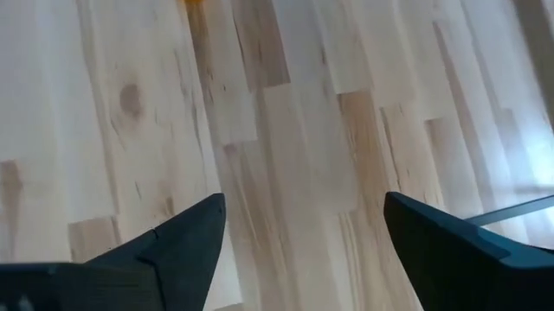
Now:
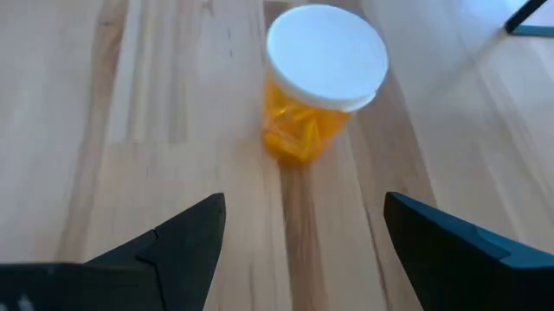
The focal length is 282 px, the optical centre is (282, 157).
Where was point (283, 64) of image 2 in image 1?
out of view
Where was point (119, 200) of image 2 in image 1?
[104, 23]
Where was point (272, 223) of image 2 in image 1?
[184, 28]
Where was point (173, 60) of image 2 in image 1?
out of view
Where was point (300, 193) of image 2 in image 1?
[198, 13]
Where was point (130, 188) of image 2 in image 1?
[108, 17]
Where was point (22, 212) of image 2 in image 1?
[60, 31]
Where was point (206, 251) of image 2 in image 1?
on the gripper
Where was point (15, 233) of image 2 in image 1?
[61, 40]
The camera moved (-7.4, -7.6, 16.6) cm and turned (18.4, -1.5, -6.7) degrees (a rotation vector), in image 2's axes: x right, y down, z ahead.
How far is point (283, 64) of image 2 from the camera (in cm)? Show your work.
In image 1: out of view, so can't triangulate
Estimated depth: about 10.4 cm
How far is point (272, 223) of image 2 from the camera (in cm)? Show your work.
In image 1: (184, 28)
Lens distortion: small
With the camera's turn undone = (184, 28) rotated by (-18.4, 1.5, 6.7) degrees = (210, 118)
Disparity in y = 118 - 223 = -105 px
Pixels from centre = 118 - 157 = -39 px
Depth = (focal length * move down - pixels from centre * move ahead) / disparity = (282 * (-7.6) - (-39) * 16.6) / (-105) = (-2143.2 - (-647.4)) / (-105) = -1495.8 / (-105) = 14.2 cm
